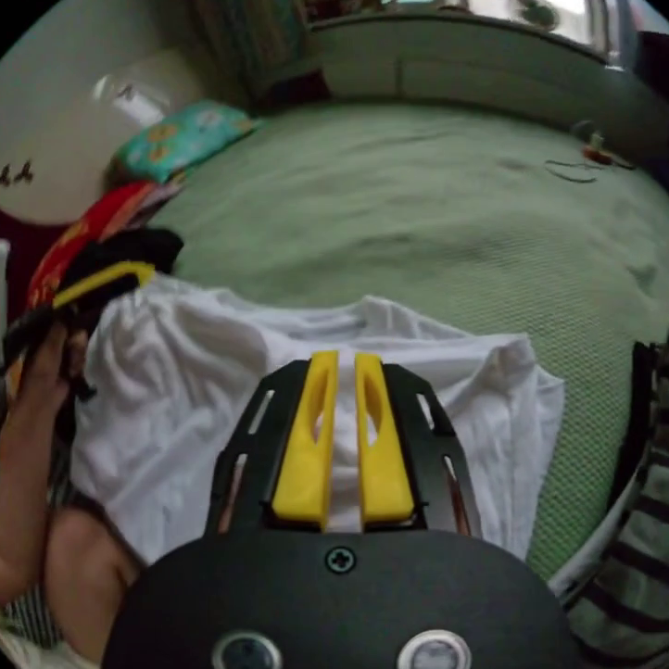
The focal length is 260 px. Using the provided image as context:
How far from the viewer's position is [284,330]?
1.021 feet

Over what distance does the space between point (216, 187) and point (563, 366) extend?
2.882 feet

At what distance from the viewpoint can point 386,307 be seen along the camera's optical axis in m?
0.289

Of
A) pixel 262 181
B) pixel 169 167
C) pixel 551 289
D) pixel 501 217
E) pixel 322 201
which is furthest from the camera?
pixel 169 167

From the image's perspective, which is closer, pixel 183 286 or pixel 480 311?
pixel 480 311

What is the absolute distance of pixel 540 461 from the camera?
0.159 meters

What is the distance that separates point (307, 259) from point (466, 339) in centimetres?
23.6

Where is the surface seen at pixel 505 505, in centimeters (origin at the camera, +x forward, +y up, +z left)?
(15.3, -13.6, -14.0)

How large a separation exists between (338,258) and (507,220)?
288 mm

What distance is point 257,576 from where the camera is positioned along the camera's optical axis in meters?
0.036

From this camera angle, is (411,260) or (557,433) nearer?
(557,433)

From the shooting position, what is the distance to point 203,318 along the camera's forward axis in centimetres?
35.1

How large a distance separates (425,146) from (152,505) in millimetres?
913

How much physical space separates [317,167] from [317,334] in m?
0.489

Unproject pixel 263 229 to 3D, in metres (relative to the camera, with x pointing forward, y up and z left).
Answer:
(0.440, 0.190, 0.127)

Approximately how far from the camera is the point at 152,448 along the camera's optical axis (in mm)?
272

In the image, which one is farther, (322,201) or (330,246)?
(322,201)

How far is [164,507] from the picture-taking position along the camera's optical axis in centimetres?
22.2

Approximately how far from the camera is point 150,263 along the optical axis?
39.1 cm

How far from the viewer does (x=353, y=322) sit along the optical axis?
0.294 metres

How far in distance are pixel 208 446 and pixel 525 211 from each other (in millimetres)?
603

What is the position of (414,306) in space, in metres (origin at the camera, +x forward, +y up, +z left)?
(0.284, 0.033, -0.090)

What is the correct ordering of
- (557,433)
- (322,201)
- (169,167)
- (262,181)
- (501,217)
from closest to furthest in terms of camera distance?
(557,433) < (501,217) < (322,201) < (262,181) < (169,167)
